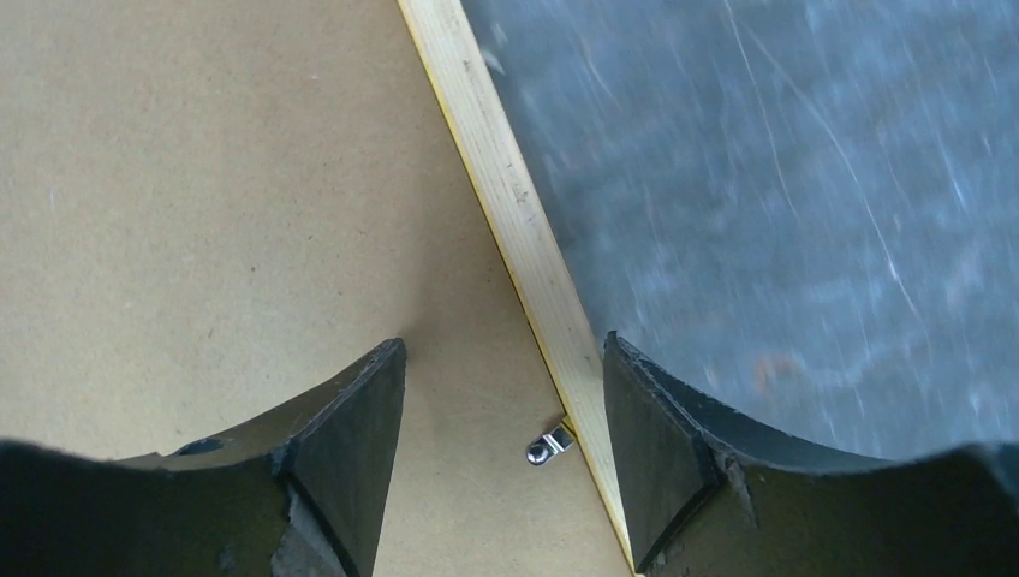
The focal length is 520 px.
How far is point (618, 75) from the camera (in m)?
0.161
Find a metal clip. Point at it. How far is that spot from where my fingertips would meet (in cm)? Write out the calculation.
Where the fingertips would meet: pixel (501, 349), depth ≈ 15.0 cm
Metal clip: pixel (553, 441), depth ≈ 17.0 cm
Ahead = object depth - fingertip depth = 17.0 - 15.0 = 2.0 cm
Right of the fingertips ≈ 1.7 cm
Down from the fingertips ≈ 3.3 cm
Straight-line distance = √(ahead² + right² + down²) = √(2.0² + 1.7² + 3.3²) = 4.2 cm
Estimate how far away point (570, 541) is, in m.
0.176
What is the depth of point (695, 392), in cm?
10.1
